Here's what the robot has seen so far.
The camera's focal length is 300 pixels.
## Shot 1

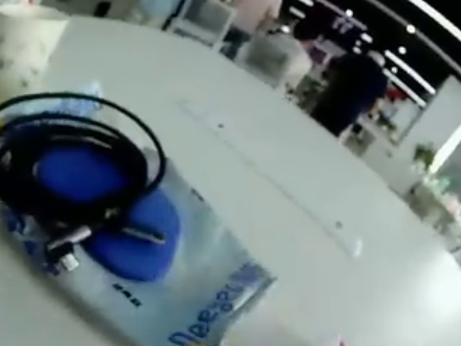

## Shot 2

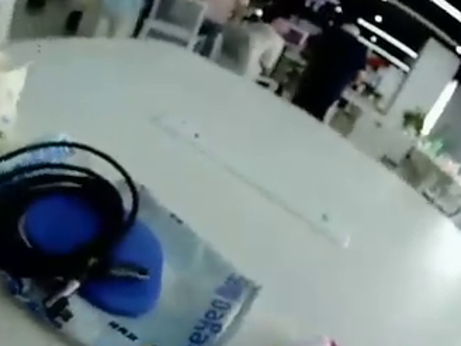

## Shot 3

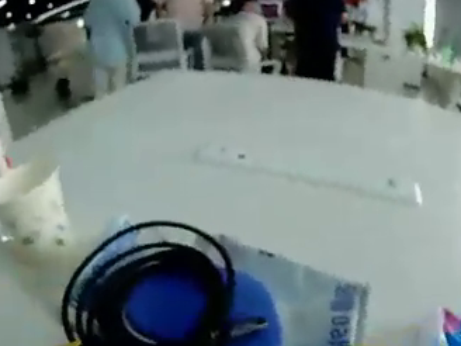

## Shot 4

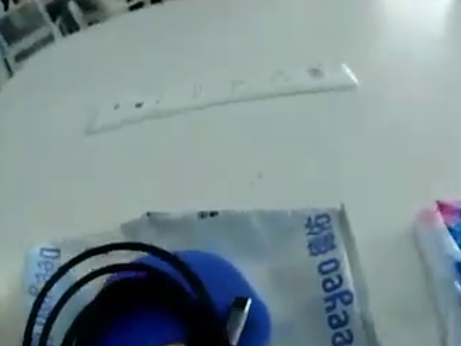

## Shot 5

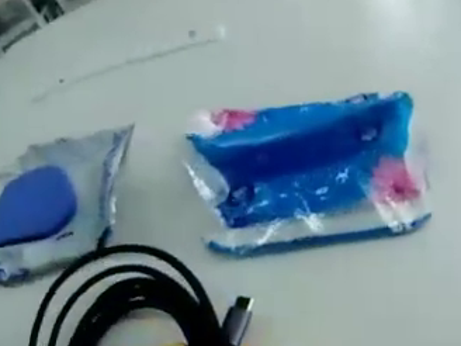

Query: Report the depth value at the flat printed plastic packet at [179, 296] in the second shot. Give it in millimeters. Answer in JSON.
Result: {"result_mm": 173}
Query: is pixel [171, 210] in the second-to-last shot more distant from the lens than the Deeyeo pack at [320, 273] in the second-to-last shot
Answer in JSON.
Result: {"result": true}
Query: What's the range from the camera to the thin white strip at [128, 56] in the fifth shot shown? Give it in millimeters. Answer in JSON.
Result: {"result_mm": 352}
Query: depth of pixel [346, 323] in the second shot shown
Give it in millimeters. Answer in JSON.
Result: {"result_mm": 219}
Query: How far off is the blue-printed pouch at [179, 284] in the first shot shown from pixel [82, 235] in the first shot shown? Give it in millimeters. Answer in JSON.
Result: {"result_mm": 59}
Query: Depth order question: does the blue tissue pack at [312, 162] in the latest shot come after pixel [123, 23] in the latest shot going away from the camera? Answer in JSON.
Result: {"result": false}
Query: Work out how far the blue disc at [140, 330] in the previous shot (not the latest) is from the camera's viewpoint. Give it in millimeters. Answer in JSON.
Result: {"result_mm": 136}
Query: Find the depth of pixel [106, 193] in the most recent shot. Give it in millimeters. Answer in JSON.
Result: {"result_mm": 178}
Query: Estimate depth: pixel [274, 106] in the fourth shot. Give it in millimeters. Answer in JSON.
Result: {"result_mm": 273}
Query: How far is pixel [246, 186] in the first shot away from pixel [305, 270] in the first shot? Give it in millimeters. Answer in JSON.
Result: {"result_mm": 104}
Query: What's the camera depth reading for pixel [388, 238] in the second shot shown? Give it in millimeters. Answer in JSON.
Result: {"result_mm": 405}
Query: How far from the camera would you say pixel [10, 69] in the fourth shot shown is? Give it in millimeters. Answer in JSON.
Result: {"result_mm": 1880}
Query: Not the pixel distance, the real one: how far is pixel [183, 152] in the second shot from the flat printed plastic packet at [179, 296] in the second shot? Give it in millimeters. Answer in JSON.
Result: {"result_mm": 200}
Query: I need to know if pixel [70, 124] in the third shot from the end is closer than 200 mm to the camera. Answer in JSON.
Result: {"result": false}
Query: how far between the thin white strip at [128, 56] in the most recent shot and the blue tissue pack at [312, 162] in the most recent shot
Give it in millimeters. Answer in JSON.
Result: {"result_mm": 295}
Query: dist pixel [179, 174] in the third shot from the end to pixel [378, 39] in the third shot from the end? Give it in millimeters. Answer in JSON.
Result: {"result_mm": 5662}
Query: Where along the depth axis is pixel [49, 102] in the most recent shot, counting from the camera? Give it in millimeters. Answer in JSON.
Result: {"result_mm": 334}
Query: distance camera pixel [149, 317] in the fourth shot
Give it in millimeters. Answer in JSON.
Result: {"result_mm": 140}
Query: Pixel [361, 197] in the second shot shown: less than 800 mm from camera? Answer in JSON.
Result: {"result": true}
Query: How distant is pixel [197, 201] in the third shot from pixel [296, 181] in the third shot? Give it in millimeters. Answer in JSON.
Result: {"result_mm": 117}
